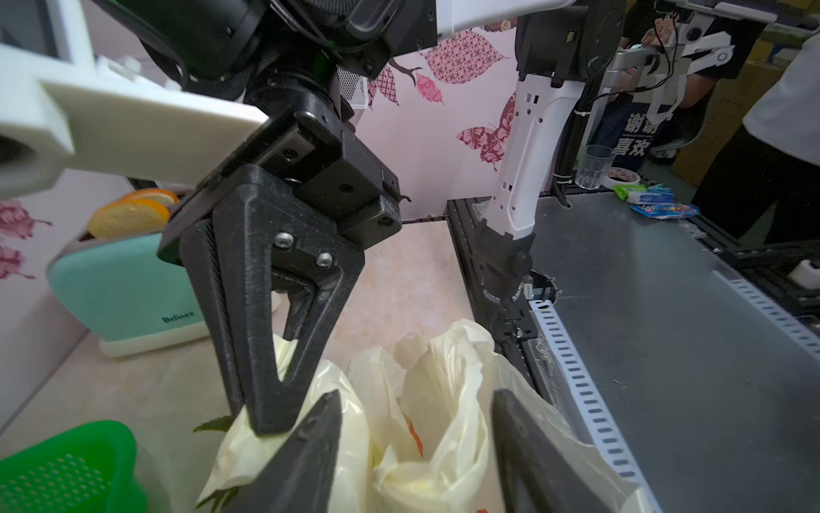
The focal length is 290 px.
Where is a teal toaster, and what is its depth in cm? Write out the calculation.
Pixel: (126, 293)
Endpoints: (103, 240), (144, 350)
Apparent size = sqrt((144 - 103)^2 + (350 - 240)^2) = 117 px
Real size ≈ 18.5 cm
Distance = focal length * real size / apparent size = 290 * 18.5 / 117 = 45.9 cm
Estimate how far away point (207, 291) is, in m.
0.107
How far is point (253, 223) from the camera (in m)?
0.103
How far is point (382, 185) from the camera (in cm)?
13.3
